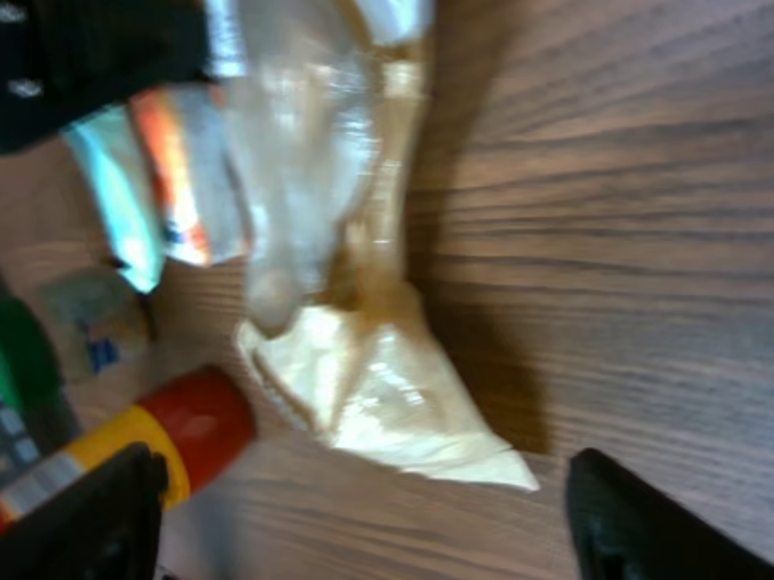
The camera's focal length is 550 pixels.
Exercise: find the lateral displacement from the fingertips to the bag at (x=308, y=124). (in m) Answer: 0.020 left
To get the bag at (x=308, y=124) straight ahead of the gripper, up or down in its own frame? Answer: up
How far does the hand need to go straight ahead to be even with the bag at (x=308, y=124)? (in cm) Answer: 8.4
